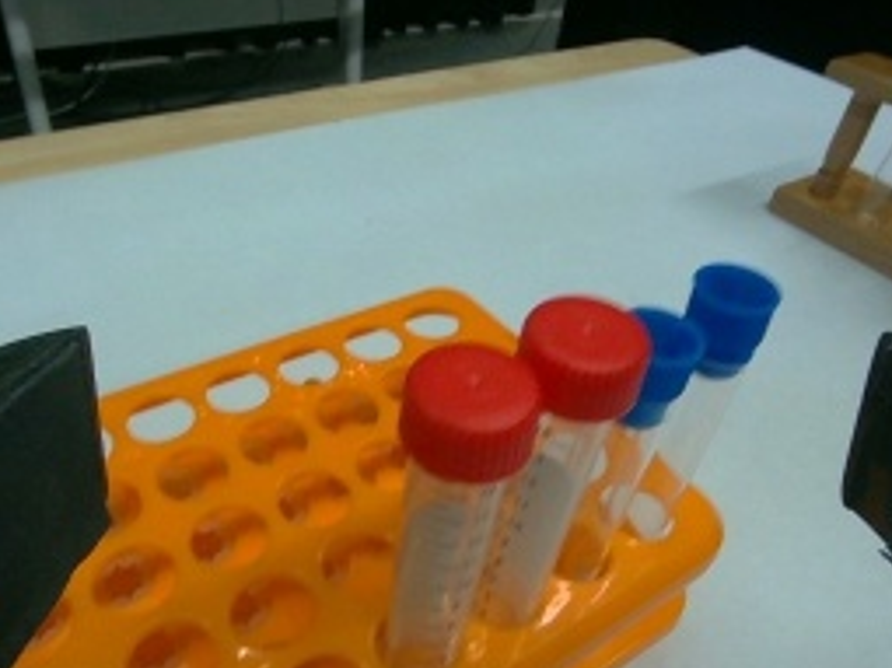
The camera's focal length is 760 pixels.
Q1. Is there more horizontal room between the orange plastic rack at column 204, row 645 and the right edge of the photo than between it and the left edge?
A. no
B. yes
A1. B. yes

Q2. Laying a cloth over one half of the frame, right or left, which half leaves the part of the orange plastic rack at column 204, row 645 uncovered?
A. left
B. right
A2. B. right

